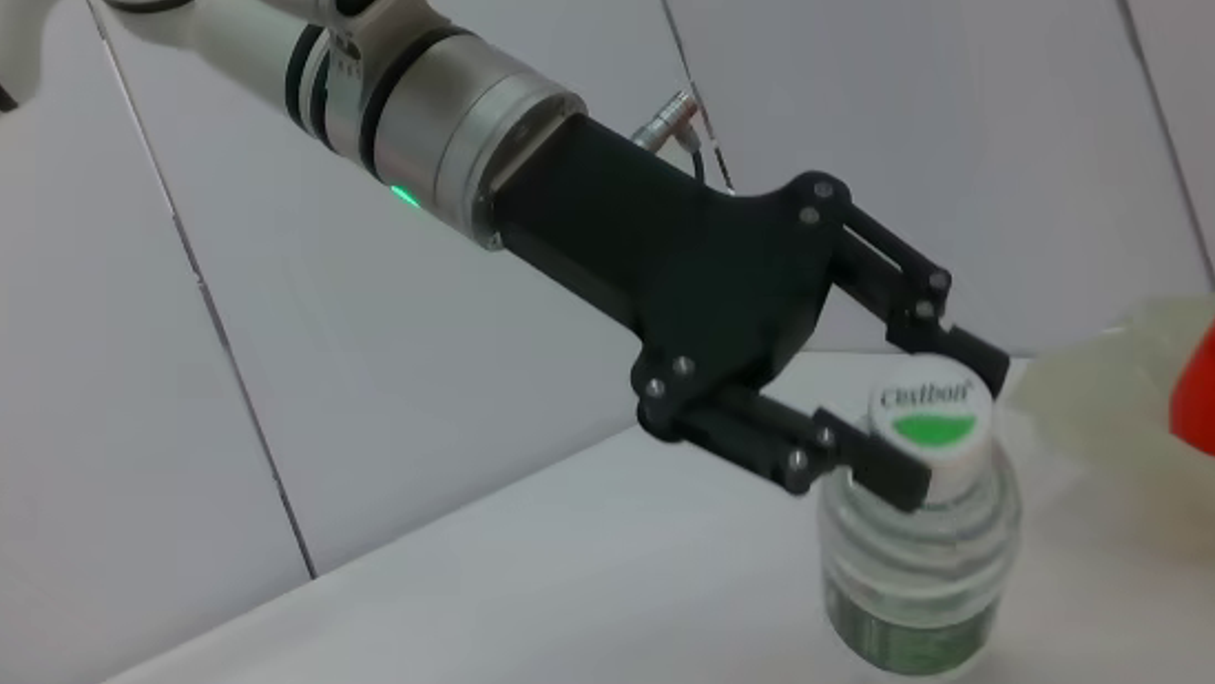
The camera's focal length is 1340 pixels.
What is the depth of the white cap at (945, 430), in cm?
39.7
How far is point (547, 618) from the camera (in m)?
0.669
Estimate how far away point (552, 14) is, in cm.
99.3
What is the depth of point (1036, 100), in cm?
74.7
